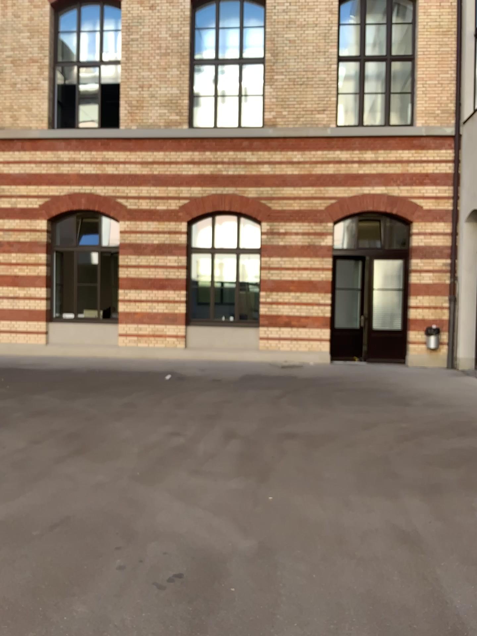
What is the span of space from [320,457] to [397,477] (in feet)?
2.43

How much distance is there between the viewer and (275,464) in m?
4.57

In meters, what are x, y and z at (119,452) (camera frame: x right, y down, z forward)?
(-1.11, 1.25, 4.90)

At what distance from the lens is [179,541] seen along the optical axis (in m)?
3.10

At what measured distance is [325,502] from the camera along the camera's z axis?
12.3 ft

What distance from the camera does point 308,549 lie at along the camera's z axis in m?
3.02

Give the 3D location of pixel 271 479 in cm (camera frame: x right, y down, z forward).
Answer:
(25, 129, 420)

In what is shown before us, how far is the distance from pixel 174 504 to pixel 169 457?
1.11m

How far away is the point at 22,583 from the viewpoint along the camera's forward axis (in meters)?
2.61

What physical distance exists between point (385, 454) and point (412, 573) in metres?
2.11

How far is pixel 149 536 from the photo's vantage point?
3.16m

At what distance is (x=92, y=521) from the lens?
339 cm

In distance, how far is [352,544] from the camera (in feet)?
10.1

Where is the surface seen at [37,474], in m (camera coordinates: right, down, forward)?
(-1.65, 1.29, 4.34)

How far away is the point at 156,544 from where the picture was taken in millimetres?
3066
